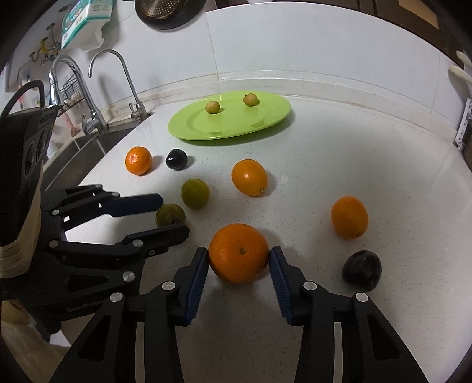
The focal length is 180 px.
<question>i need the depth for the green fruit seen at x=194, y=192
Measure in millimeters. Number only.</question>
<answer>163</answer>
<question>Would you mind estimating how wide the green fruit seen at x=194, y=192 is? Measure in millimeters. Number only.</question>
<answer>29</answer>
<question>Say the depth of the green plate. Measure in millimeters. Number only.</question>
<answer>289</answer>
